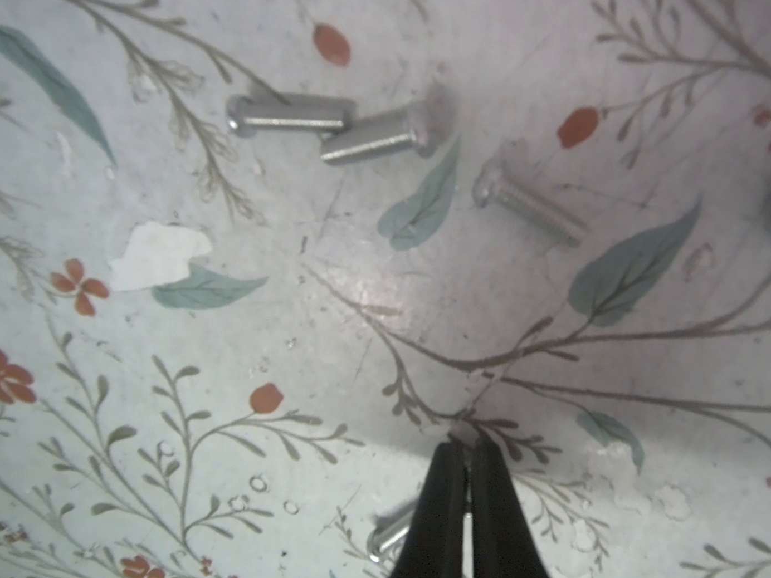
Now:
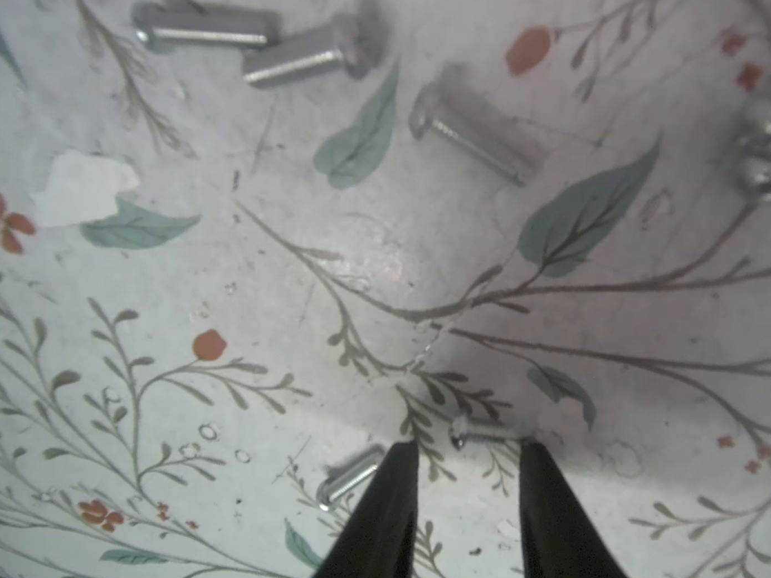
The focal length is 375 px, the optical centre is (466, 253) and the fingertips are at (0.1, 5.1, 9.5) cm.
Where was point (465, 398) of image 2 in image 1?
[515, 445]
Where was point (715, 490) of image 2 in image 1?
[765, 531]
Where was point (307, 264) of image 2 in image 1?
[366, 320]
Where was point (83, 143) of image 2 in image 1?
[163, 215]
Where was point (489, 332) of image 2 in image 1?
[540, 379]
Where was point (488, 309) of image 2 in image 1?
[539, 358]
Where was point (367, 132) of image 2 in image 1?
[429, 200]
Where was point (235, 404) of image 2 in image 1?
[287, 455]
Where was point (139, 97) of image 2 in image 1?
[219, 173]
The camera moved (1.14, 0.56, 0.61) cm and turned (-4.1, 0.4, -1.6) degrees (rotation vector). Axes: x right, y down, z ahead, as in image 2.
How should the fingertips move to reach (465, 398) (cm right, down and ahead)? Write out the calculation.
Match in image 1: (515, 445)
Lens distortion: small
Corrected for the turn = (515, 445) rotated by (4.1, -0.4, 1.6) degrees = (506, 413)
Disparity in x = 506 - 465 = 41 px
Pixels from centre = 506 - 466 = 40 px
Depth = (focal length * move right - pixels from centre * move ahead) / disparity = (375 * 1.14 - 40 * 0.61) / 41 = (427.5 - 24.4) / 41 = 403.1 / 41 = 9.8 cm
Right of the camera ≈ 0.0 cm
Down from the camera ≈ 3.6 cm
Offset = (right, down, depth) - fingertips = (0.0, 3.6, 9.8) - (0.1, 5.1, 9.5) = (-0.1, -1.5, 0.3) cm
Between the fingers? maybe
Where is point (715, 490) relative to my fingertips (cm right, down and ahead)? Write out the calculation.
Match in image 1: (765, 531)
Lens distortion: small, but non-square pixels can throw off triangulation
Estimated depth ≈ 9.9 cm
Right of the camera ≈ 6.6 cm
Down from the camera ≈ 5.9 cm
Offset = (right, down, depth) - fingertips = (6.6, 5.9, 9.9) - (0.1, 5.1, 9.5) = (6.5, 0.8, 0.4) cm
Between the fingers? no
